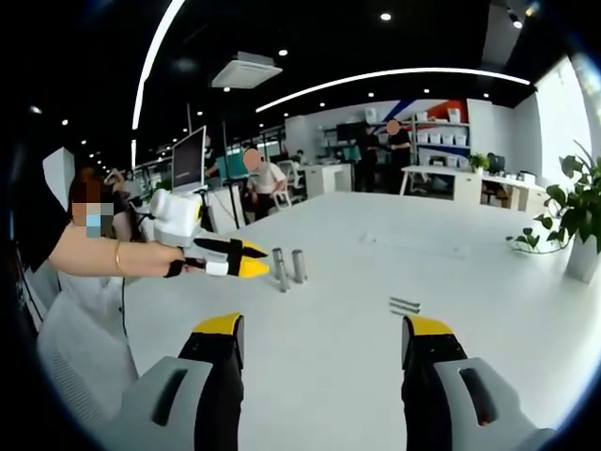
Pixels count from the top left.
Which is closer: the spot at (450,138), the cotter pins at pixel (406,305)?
cotter pins at pixel (406,305)
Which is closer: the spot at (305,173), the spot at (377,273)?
spot at (377,273)
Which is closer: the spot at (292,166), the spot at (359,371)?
spot at (359,371)
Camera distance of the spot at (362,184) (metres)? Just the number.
4.21
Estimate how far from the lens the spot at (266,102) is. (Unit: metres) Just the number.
4.34
